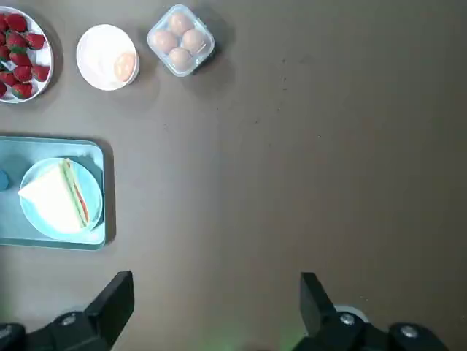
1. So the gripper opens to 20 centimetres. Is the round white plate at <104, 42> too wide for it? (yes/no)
No.
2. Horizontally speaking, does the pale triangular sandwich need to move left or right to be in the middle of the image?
right
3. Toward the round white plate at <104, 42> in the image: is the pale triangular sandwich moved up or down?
up
